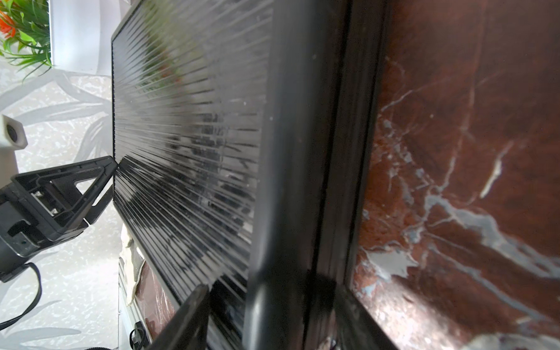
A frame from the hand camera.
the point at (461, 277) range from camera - 4 in
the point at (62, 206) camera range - 8 in
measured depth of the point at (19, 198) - 7 in
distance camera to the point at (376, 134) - 4 in
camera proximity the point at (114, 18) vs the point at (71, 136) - The point at (114, 18)
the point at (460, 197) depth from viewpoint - 4 in
